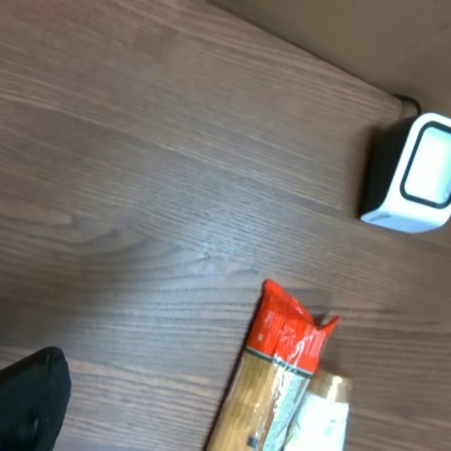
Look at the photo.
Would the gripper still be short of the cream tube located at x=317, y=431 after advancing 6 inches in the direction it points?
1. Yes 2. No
1
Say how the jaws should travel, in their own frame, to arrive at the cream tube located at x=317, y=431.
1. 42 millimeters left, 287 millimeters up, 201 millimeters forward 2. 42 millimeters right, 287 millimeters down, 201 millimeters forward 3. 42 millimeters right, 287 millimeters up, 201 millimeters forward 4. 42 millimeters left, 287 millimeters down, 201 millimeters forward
2
